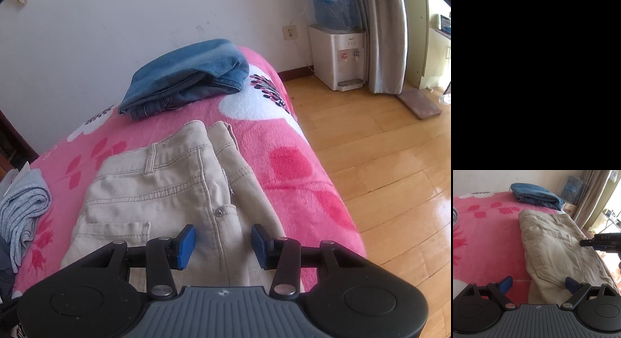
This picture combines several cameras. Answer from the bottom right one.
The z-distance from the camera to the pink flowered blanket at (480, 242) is 18.5 cm.
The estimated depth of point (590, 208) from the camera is 108.1 cm.
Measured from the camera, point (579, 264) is 17.4 cm away.
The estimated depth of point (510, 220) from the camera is 25.9 cm.
